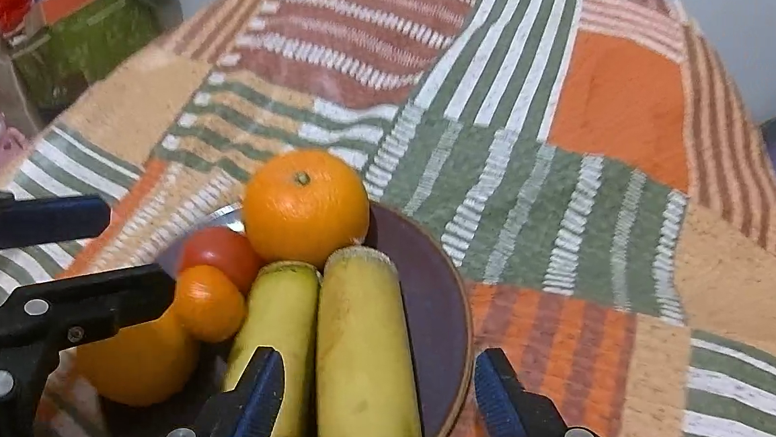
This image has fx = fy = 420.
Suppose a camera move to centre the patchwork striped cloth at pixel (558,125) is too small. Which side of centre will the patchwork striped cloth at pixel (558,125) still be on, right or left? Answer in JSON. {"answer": "right"}
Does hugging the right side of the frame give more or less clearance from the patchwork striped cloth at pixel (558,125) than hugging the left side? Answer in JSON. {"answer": "less"}
